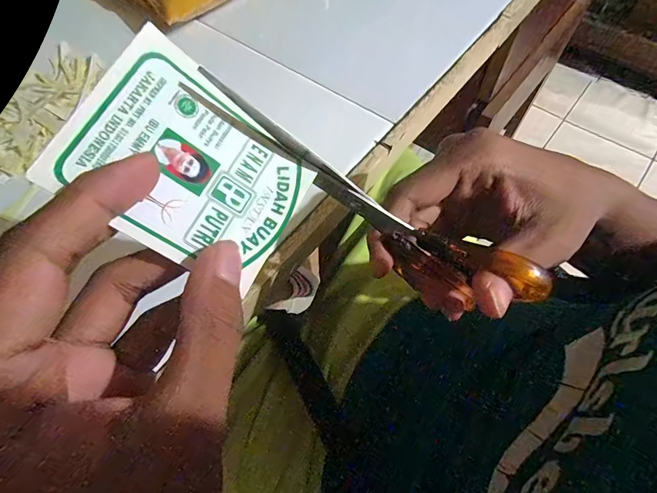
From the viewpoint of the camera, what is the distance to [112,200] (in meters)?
0.110

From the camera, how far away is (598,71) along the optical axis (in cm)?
132.5

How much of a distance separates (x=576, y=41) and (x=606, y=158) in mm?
427

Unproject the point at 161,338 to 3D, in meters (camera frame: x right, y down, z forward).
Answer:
(-0.064, 0.035, 0.143)

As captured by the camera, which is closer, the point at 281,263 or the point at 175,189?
the point at 175,189

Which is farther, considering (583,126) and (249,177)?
(583,126)

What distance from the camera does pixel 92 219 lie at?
0.106 meters

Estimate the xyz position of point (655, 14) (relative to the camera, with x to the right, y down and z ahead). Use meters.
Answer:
(1.017, -0.721, 1.158)

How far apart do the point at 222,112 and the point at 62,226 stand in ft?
0.221

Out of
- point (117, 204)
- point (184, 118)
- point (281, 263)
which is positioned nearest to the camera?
point (117, 204)

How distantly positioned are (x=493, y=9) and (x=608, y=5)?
1.139 m

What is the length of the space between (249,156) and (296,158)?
18 mm

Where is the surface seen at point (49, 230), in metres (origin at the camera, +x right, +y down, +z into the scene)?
(-0.073, -0.004, 0.097)

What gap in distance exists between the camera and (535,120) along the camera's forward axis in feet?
4.178

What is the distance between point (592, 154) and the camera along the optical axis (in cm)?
121.4

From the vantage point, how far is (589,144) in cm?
122.9

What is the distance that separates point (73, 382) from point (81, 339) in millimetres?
14

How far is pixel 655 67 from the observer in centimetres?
123.1

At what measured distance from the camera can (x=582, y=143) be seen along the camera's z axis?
1228 millimetres

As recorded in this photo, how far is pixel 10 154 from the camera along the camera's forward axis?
10.20 inches

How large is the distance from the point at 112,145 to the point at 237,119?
0.144 ft

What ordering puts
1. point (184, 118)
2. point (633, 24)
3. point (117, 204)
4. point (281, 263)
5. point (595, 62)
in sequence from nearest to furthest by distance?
1. point (117, 204)
2. point (184, 118)
3. point (281, 263)
4. point (633, 24)
5. point (595, 62)
